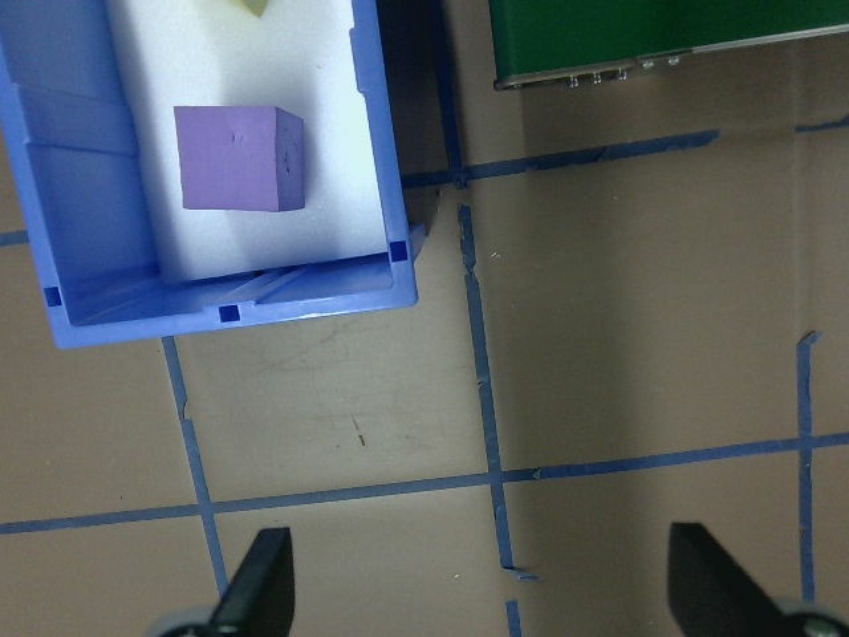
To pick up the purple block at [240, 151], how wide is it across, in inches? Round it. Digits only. 3
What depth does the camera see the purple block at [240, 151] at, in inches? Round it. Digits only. 14
